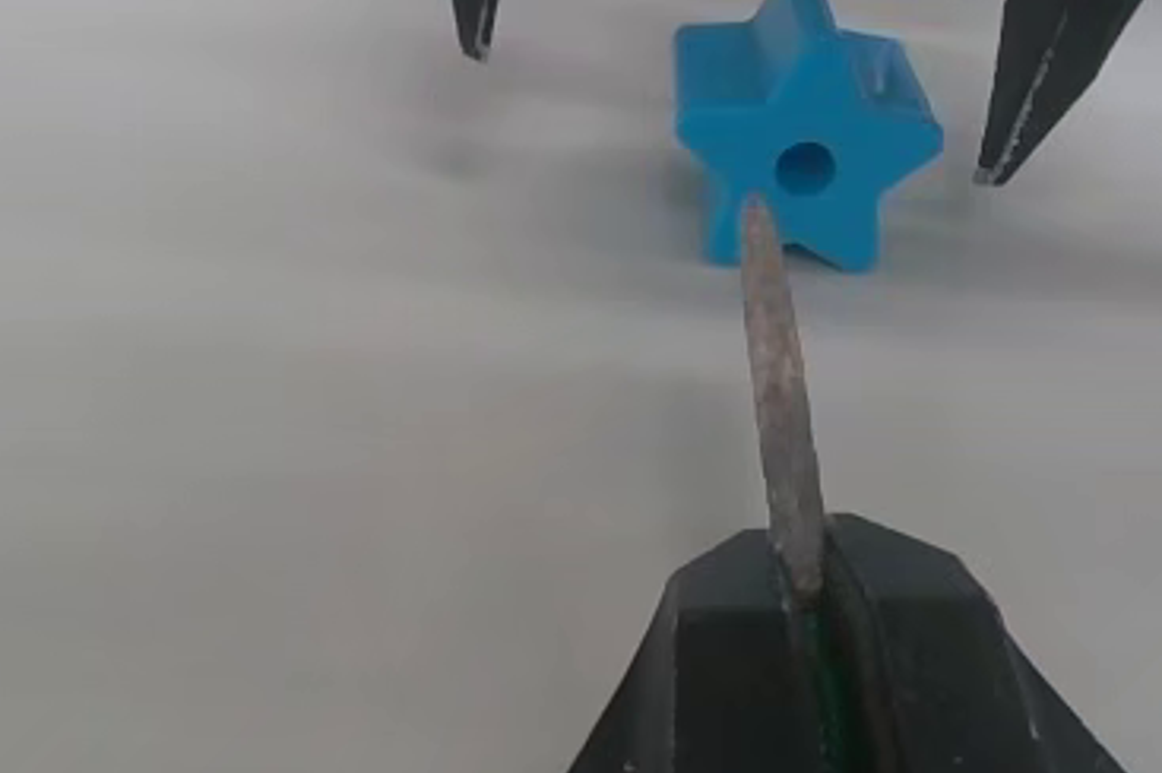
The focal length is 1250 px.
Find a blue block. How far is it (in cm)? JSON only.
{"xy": [802, 131], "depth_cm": 15.2}
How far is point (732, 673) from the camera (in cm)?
7.0
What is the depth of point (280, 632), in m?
0.113
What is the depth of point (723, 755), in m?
0.065
